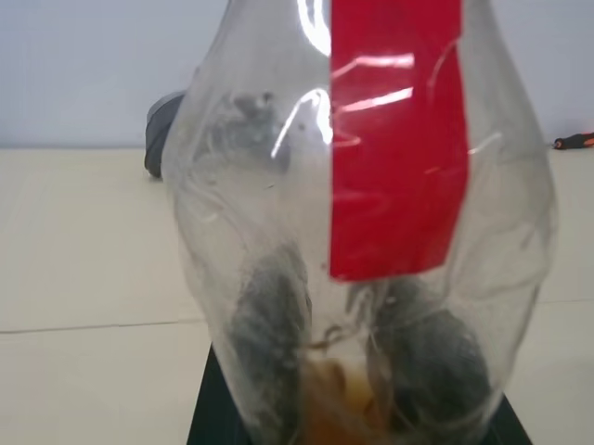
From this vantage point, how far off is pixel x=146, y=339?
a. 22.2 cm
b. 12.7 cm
a
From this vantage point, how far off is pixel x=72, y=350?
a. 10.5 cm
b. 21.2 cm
b
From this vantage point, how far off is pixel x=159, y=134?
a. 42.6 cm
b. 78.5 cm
a
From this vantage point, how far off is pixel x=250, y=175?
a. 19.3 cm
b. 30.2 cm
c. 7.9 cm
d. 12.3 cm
a
